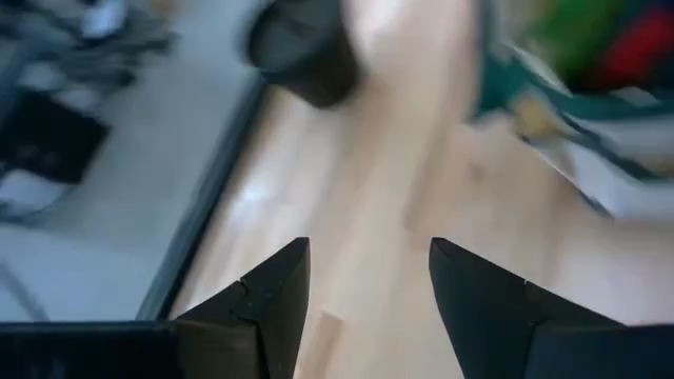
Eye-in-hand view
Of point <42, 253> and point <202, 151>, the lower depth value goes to point <202, 151>.
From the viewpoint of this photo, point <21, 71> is 2.15 m away.
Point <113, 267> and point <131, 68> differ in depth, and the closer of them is point <113, 267>.
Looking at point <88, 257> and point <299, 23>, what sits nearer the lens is point <299, 23>.
